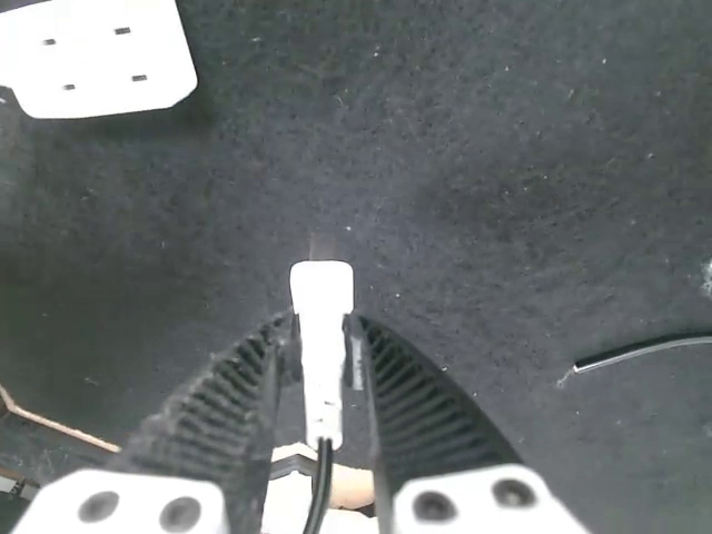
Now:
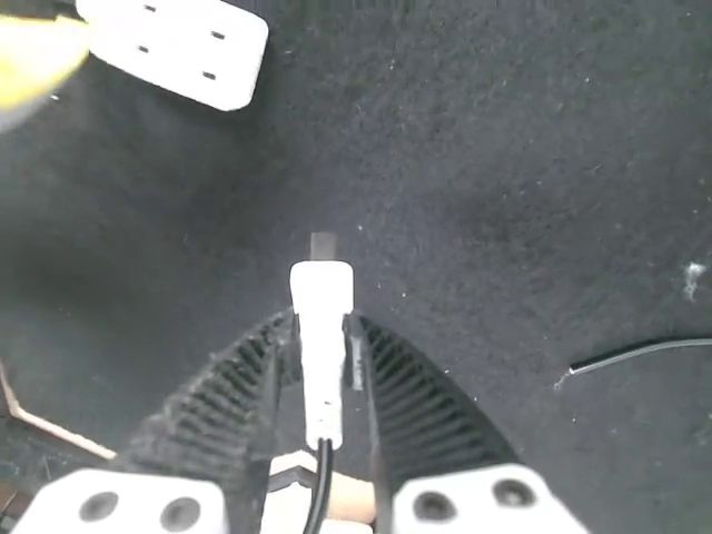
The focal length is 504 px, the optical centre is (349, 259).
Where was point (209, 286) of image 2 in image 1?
[192, 290]
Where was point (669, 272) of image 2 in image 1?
[685, 268]
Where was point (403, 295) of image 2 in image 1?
[397, 296]
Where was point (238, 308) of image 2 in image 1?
[224, 312]
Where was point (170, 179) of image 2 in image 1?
[138, 183]
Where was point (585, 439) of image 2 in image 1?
[589, 431]
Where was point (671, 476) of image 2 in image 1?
[676, 463]
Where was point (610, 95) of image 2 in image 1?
[629, 79]
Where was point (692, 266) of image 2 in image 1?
[711, 263]
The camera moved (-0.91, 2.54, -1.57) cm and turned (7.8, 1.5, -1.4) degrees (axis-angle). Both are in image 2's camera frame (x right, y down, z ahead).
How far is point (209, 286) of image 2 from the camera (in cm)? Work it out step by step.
Match in image 1: (192, 290)
Lens distortion: small
Without the rotation = (192, 290) rotated by (-7.8, -1.5, 1.4) degrees = (173, 356)
Parallax in y = 356 - 286 = 70 px
Pixels from centre = 356 - 259 = 97 px
Depth = (focal length * move down - pixels from centre * move ahead) / parallax = (504 * 2.54 - 97 * (-1.57)) / 70 = (1280.16 - (-152.29)) / 70 = 1432.45 / 70 = 20.5 cm
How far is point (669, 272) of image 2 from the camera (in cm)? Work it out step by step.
Match in image 1: (685, 268)
Lens distortion: small
Without the rotation = (685, 268) rotated by (-7.8, -1.5, 1.4) degrees = (669, 345)
Parallax in y = 345 - 272 = 73 px
Pixels from centre = 345 - 259 = 86 px
Depth = (focal length * move down - pixels from centre * move ahead) / parallax = (504 * 2.54 - 86 * (-1.57)) / 73 = (1280.16 - (-135.02)) / 73 = 1415.18 / 73 = 19.4 cm
